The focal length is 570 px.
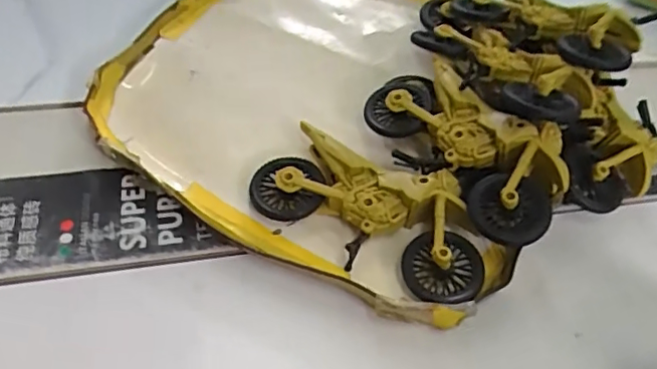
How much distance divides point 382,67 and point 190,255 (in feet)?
0.598

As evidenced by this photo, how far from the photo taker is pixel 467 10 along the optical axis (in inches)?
14.49

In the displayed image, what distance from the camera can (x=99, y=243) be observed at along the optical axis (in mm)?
277

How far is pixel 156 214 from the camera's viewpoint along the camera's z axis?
29.1 centimetres

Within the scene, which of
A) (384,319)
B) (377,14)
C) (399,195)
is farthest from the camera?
(377,14)

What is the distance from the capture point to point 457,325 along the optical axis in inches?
10.24

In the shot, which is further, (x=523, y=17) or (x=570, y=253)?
(x=523, y=17)

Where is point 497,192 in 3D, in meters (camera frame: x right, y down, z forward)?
(0.082, 0.004, 0.277)

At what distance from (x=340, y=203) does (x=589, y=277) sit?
13.0cm

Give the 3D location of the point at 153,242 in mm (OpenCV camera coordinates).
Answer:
(-86, 28, 282)

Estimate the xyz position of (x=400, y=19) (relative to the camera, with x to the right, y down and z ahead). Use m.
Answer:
(0.052, -0.119, 0.412)

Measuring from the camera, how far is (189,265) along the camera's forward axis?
27.6cm

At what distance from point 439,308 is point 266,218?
9.5 cm

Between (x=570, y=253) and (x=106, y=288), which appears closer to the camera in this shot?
(x=106, y=288)

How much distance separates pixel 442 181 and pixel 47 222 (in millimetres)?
196

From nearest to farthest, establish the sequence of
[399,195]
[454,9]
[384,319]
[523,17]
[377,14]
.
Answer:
[384,319]
[399,195]
[523,17]
[454,9]
[377,14]

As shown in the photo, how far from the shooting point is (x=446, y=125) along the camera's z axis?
303 millimetres

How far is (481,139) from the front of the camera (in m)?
0.293

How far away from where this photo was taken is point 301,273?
269 mm

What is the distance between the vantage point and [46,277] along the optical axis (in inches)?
10.33

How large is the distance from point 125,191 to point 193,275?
0.204ft

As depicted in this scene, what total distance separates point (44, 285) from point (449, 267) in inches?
7.30

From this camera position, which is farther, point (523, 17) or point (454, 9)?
point (454, 9)
